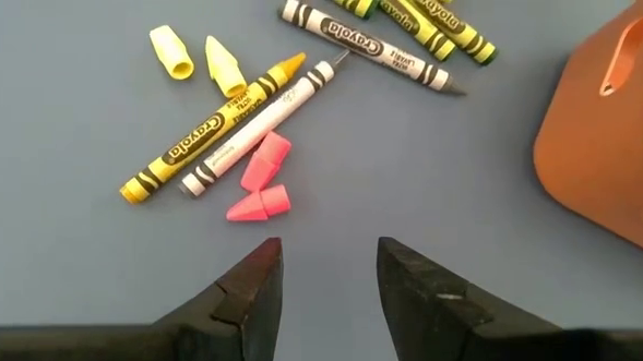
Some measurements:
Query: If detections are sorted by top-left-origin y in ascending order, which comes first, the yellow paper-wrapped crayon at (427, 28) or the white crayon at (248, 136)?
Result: the yellow paper-wrapped crayon
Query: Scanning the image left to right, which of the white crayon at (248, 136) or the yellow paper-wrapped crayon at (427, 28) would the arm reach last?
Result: the yellow paper-wrapped crayon
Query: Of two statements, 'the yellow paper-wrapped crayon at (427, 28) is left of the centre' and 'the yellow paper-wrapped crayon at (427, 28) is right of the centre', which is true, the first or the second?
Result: the second
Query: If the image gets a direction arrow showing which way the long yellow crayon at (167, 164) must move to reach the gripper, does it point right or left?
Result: right
